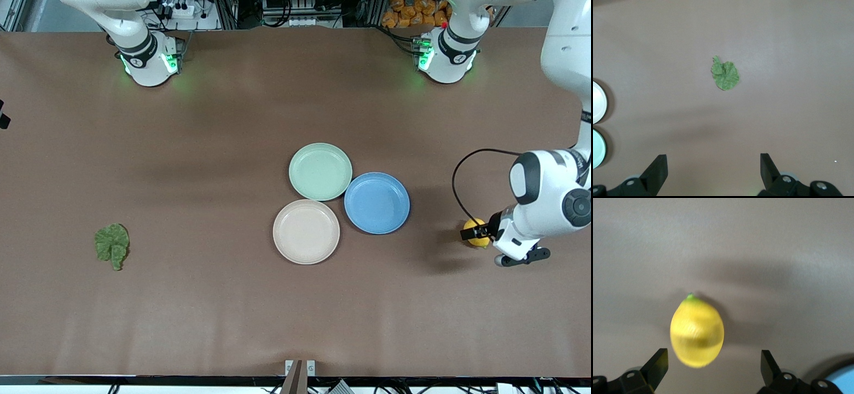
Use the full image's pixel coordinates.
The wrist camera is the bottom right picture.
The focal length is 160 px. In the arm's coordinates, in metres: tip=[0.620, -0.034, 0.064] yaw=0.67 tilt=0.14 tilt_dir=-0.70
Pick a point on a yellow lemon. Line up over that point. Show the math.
Yellow lemon: at (697, 333)
Where the gripper would land: (715, 347)
Error right in the image ≈ -0.019 m
Error up in the image ≈ 0.021 m
Image right, in the arm's axes = (cos(yaw), sin(yaw)) = (cos(0.67), sin(0.67)) = (0.784, 0.621)
Image up, in the arm's axes = (-sin(yaw), cos(yaw)) = (-0.621, 0.784)
Move = error right × image right + error up × image up = -0.019 × (0.784, 0.621) + 0.021 × (-0.621, 0.784) = (-0.028, 0.005) m
Target = tip + move = (0.620, -0.034) + (-0.028, 0.005) = (0.592, -0.029) m
Length of the move = √((-0.028)² + 0.005²) = 0.028 m
Lined up before the move (within 0.02 m)? 0.028 ≥ 0.02, so no
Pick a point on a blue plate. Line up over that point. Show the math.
Blue plate: at (843, 381)
Where the gripper would land: (715, 347)
Error right in the image ≈ 0.202 m
Error up in the image ≈ -0.095 m
Image right, in the arm's axes = (cos(yaw), sin(yaw)) = (cos(0.67), sin(0.67)) = (0.784, 0.621)
Image up, in the arm's axes = (-sin(yaw), cos(yaw)) = (-0.621, 0.784)
Move = error right × image right + error up × image up = 0.202 × (0.784, 0.621) + (-0.095) × (-0.621, 0.784) = (0.217, 0.051) m
Target = tip + move = (0.620, -0.034) + (0.217, 0.051) = (0.837, 0.017) m
Length of the move = √(0.217² + 0.051²) = 0.223 m
Lined up before the move (within 0.02 m)? 0.223 ≥ 0.02, so no
